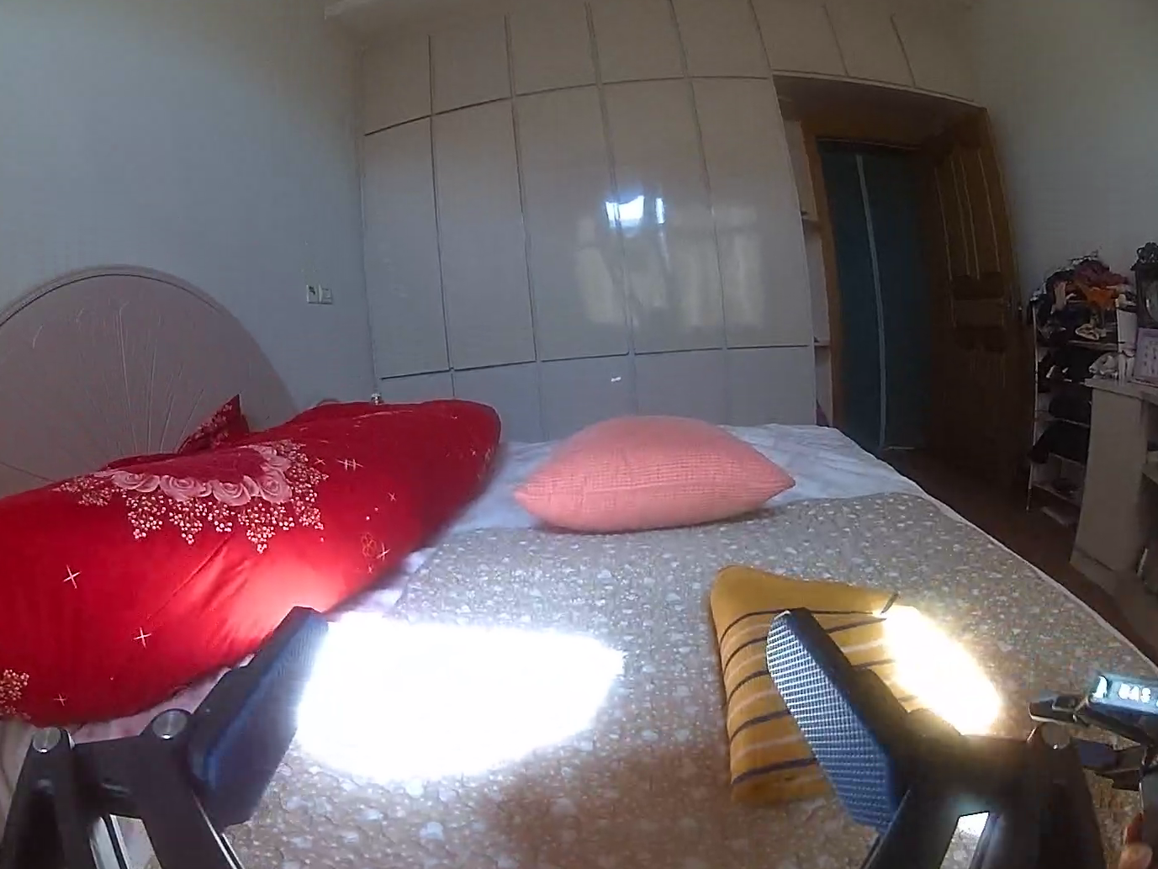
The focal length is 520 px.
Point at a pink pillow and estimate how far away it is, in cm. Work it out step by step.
Pixel: (653, 474)
Edge pixels: (520, 483), (772, 461)
Apparent span = sqrt((772 - 520)**2 + (483 - 461)**2) = 253 px
Physical span ~ 38.4 cm
Distance from the camera = focal length * physical span / apparent span = 520 * 38.4 / 253 = 78.9 cm
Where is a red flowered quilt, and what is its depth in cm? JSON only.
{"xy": [161, 559], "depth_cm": 40.1}
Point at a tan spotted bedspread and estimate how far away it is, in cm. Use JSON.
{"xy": [555, 861], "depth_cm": 25.6}
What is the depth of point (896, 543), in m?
0.616
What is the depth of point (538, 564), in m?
0.706
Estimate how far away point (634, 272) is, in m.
2.201
